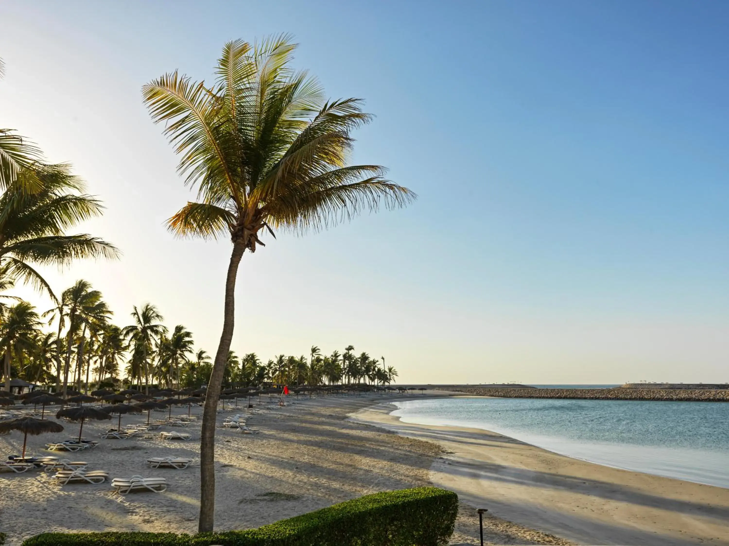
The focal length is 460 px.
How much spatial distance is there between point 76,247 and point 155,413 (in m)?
32.5

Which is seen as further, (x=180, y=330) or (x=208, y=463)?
(x=180, y=330)

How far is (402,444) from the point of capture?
25312 mm

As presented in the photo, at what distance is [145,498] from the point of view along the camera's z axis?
38.9ft

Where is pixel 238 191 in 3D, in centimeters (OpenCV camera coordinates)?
(-208, -135, 758)

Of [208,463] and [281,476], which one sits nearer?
[208,463]

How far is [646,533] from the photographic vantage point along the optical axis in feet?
36.0

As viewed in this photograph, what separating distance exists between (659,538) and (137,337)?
54738mm

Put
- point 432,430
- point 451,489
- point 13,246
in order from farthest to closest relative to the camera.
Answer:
1. point 432,430
2. point 451,489
3. point 13,246

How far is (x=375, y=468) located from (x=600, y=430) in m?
32.7

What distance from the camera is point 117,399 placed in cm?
3341

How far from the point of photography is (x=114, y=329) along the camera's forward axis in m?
63.1

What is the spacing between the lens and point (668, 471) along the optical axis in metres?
20.6

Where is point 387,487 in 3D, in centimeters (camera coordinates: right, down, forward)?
(71, 657, 1405)

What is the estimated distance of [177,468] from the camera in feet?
51.5

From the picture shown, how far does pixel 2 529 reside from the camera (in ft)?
29.7

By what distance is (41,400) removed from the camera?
27516 mm

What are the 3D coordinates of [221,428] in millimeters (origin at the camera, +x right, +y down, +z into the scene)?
(-9018, 9814, 28938)

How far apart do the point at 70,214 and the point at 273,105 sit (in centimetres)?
565

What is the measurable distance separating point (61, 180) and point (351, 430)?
86.4 ft

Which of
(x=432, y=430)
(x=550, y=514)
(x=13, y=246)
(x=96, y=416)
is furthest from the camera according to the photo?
(x=432, y=430)

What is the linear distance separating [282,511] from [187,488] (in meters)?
3.62

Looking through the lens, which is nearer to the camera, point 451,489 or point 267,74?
point 267,74
